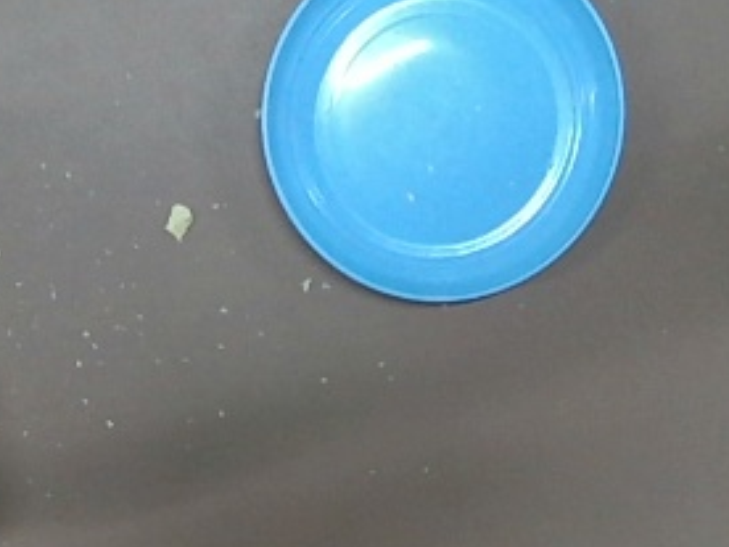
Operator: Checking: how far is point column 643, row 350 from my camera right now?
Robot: approximately 618 millimetres
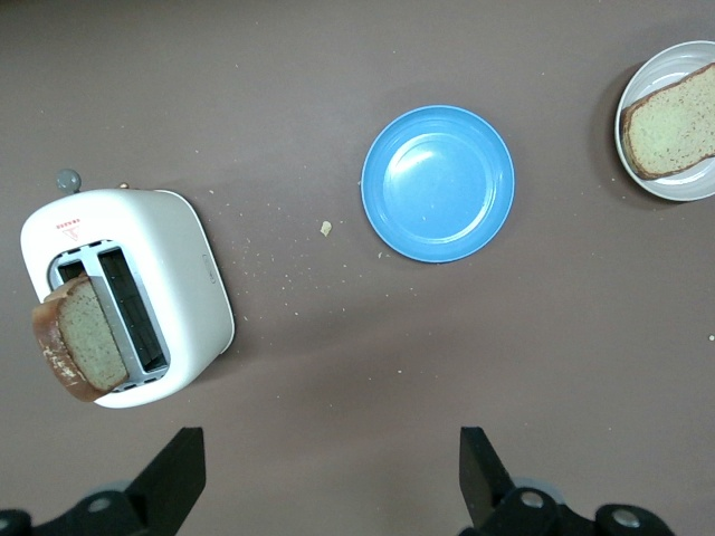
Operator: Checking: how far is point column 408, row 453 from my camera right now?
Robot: approximately 631 millimetres
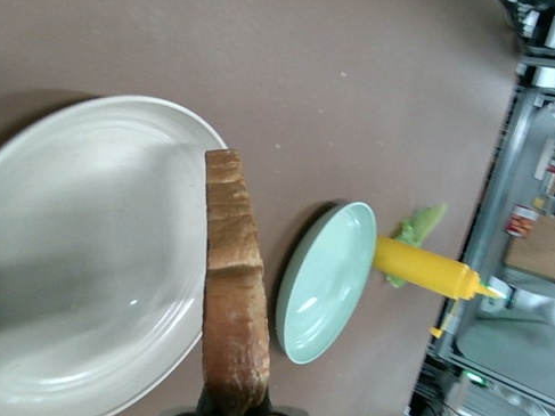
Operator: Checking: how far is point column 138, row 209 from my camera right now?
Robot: approximately 265 millimetres
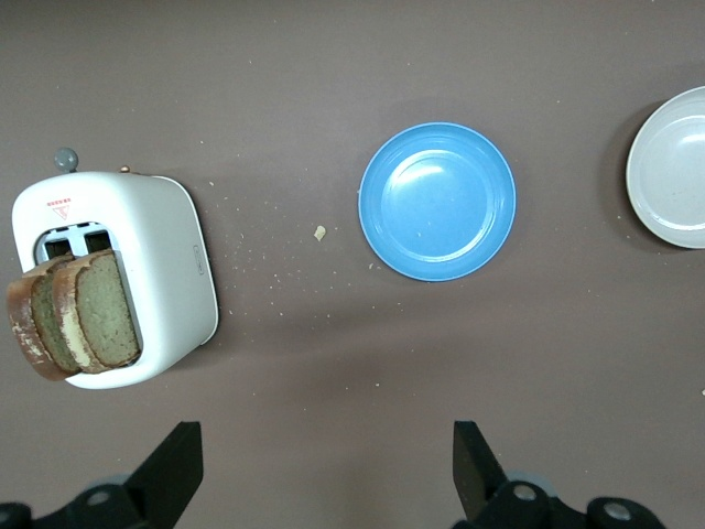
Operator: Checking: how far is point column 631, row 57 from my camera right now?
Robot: approximately 532 millimetres
